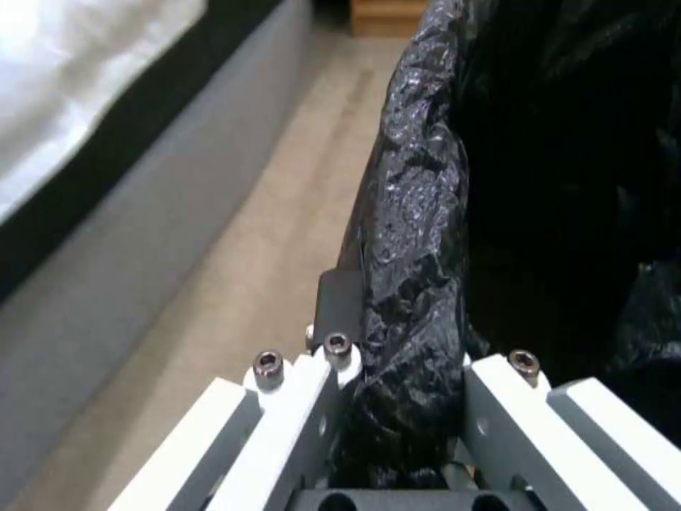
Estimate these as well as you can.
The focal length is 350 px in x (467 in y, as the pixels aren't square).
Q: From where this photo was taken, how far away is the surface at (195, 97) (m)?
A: Roughly 0.603 metres.
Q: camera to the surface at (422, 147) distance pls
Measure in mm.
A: Roughly 125 millimetres.
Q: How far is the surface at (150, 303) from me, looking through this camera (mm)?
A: Roughly 562 millimetres.
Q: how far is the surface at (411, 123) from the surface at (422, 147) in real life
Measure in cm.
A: Roughly 1.1 centimetres.
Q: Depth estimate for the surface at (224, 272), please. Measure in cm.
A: Roughly 63.4 centimetres.
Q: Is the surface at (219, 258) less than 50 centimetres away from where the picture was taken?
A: Nope.
